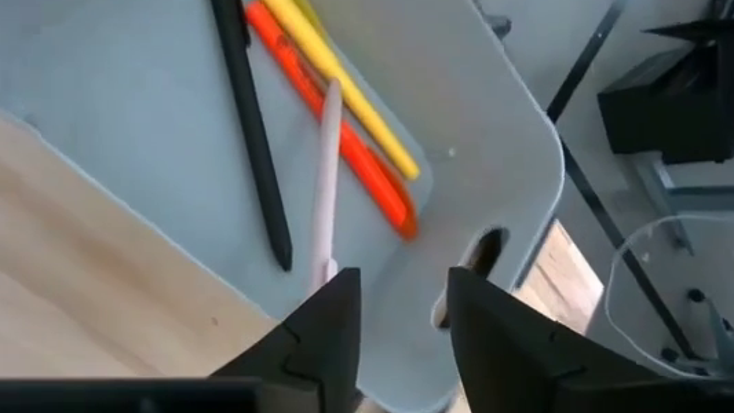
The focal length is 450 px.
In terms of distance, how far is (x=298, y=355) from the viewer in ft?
0.205

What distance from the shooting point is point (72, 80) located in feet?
0.554

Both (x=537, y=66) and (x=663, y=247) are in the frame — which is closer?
(x=537, y=66)

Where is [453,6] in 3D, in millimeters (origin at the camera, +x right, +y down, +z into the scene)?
(34, -79, 176)

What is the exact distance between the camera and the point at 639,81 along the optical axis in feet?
5.679

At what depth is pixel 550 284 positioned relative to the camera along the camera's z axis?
32.8cm

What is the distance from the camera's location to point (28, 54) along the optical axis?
162 millimetres

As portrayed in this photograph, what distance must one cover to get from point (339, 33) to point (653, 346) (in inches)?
92.92

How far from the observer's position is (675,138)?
64.58 inches

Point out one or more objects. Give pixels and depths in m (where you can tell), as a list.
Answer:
- yellow stick (324,68): 0.217 m
- black pen (249,123): 0.199 m
- pale pencil (327,185)

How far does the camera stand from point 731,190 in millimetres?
1820

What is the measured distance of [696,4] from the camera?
227.5cm

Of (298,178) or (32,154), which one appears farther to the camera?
(298,178)

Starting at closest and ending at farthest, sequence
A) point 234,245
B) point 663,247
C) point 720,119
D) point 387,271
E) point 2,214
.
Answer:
point 2,214
point 234,245
point 387,271
point 720,119
point 663,247

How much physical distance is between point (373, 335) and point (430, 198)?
0.092 metres

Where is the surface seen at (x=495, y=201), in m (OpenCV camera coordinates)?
(0.064, -0.002, 0.222)

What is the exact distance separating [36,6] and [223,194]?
9.7 centimetres

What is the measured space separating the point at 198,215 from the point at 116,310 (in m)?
0.049
